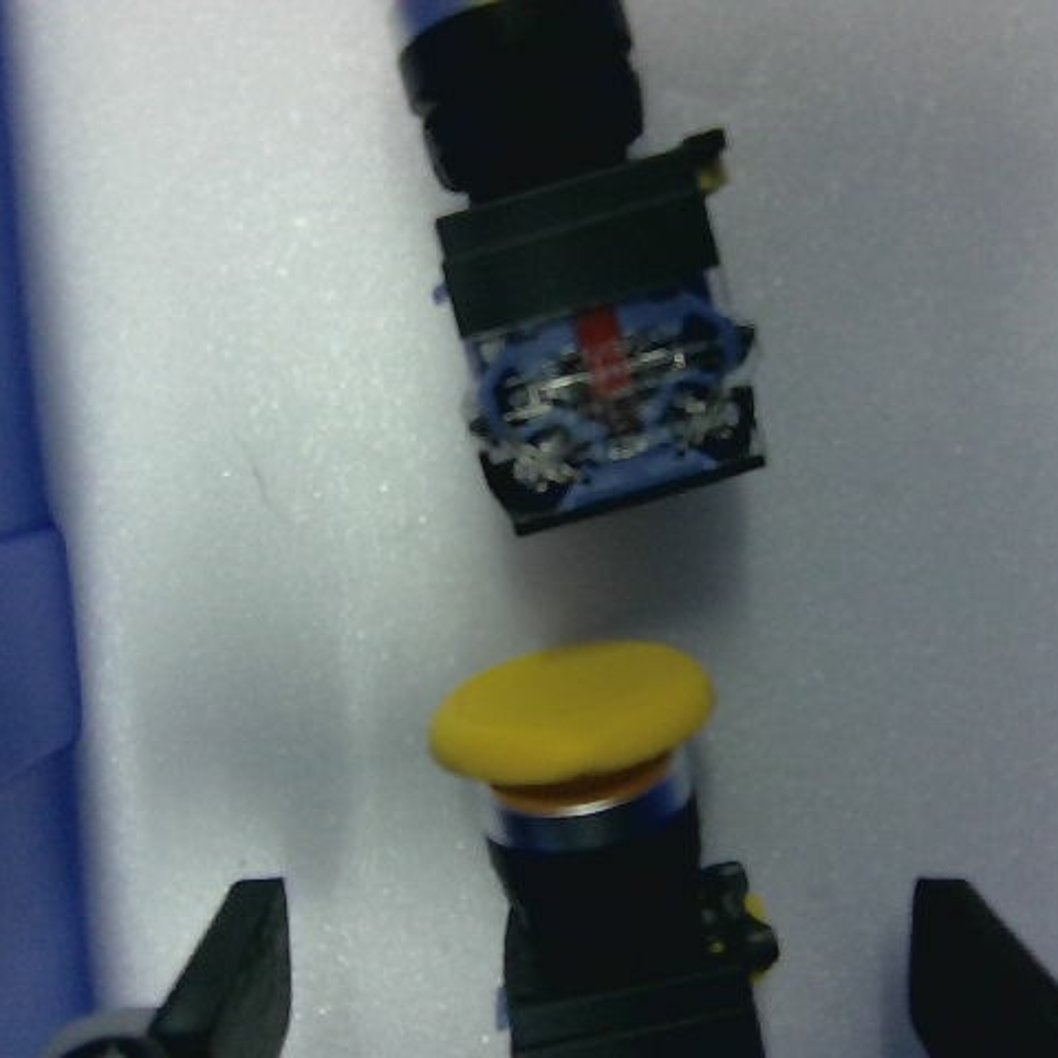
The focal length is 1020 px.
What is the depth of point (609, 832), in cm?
13.1
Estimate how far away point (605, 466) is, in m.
0.13
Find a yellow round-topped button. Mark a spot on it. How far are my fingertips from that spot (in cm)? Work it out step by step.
Where the fingertips would meet: at (609, 899), depth ≈ 16.0 cm
Yellow round-topped button: at (565, 715), depth ≈ 13.6 cm
Forward = object depth - fingertip depth = 13.6 - 16.0 = -2.4 cm
Right of the fingertips ≈ -0.8 cm
Down from the fingertips ≈ -3.3 cm
Distance = √(forward² + right² + down²) = √((-2.4)² + (-0.8)² + (-3.3)²) = 4.2 cm
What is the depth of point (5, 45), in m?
0.15
